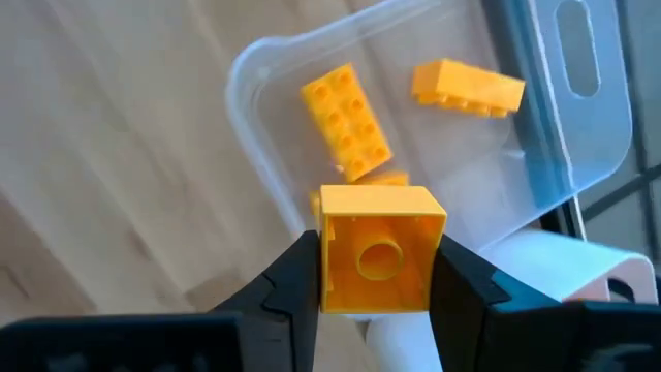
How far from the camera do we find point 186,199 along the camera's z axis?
0.686 ft

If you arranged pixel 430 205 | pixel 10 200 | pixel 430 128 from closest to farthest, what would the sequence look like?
pixel 430 205
pixel 10 200
pixel 430 128

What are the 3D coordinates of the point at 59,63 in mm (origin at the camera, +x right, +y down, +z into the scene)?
(-147, -66, 176)

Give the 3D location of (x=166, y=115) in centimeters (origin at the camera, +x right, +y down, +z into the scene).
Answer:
(-10.0, -4.2, 19.6)

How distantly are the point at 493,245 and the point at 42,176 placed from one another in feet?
1.04

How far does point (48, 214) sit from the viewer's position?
188mm

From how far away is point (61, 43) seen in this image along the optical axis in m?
0.17

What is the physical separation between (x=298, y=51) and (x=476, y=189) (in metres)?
0.17

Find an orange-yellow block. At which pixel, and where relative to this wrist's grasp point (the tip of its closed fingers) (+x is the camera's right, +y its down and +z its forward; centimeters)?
[376,248], offset (0.1, -0.1, -1.6)

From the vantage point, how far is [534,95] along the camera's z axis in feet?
0.83

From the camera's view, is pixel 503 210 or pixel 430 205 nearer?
pixel 430 205

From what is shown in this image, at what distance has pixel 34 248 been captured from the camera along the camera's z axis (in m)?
0.19

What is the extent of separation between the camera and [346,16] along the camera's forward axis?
21.4 centimetres

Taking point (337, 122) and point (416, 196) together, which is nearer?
point (416, 196)

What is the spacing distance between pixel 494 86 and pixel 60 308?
30.0 centimetres

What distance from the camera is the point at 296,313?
66 millimetres

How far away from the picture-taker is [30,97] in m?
0.17

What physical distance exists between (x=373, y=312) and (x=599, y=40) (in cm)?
20.0
